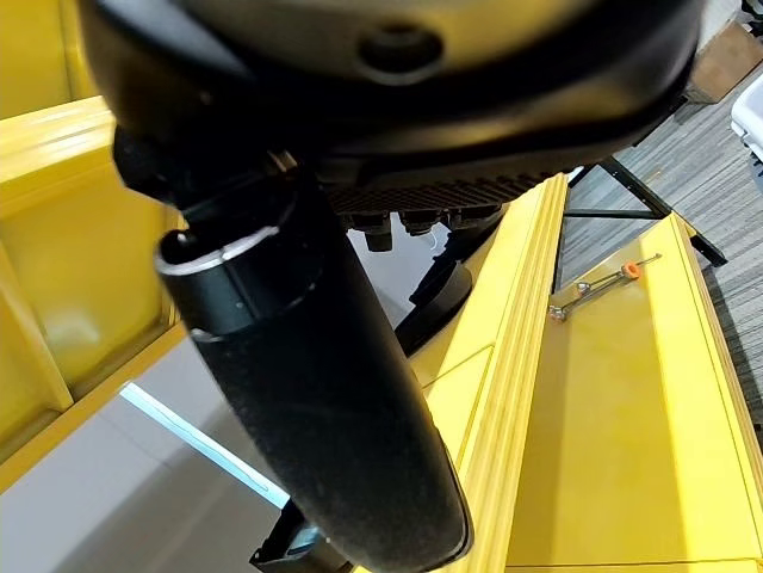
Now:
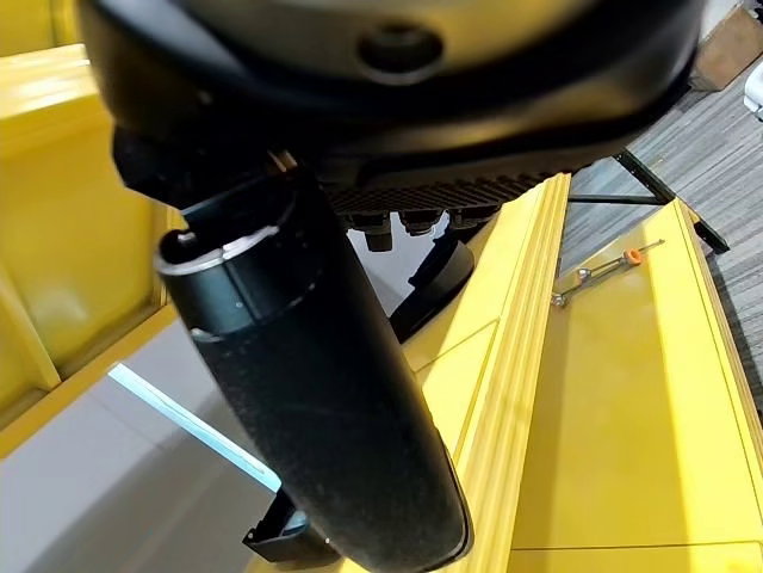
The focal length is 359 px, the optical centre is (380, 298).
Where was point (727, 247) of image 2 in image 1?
[725, 260]
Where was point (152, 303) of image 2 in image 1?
[161, 324]
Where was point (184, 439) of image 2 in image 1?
[190, 456]
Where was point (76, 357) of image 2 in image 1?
[89, 378]
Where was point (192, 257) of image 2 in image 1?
on the gripper
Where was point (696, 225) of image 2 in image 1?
[693, 238]
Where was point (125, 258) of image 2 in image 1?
[137, 283]
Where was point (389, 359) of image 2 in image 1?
on the gripper
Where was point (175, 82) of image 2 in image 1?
on the gripper
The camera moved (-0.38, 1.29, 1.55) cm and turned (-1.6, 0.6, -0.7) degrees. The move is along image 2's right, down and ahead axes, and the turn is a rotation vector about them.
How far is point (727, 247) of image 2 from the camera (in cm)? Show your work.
Same point in image 1: (725, 260)
Lens distortion: small
With the camera's turn undone = (725, 260) rotated by (1.6, -0.6, 0.7) degrees = (719, 254)
Disparity in x = 719 - 727 = -8 px, too small to triangulate
Estimated depth ≈ 83.0 cm
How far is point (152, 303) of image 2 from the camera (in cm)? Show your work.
Same point in image 1: (161, 324)
Lens distortion: small
With the camera's turn undone = (161, 324) rotated by (1.6, -0.6, 0.7) degrees = (156, 311)
Disparity in y = 311 - 303 = 8 px, too small to triangulate
Estimated depth ≈ 57.5 cm
